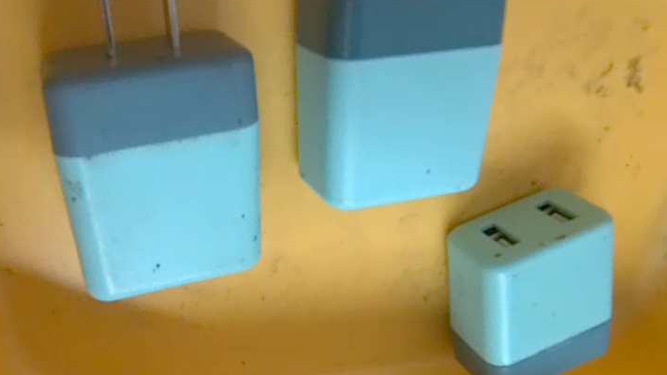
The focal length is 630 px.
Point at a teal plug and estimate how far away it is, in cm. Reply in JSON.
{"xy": [529, 261], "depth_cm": 16.9}
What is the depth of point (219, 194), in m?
0.132
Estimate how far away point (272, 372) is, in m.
0.192
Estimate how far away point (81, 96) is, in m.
0.117
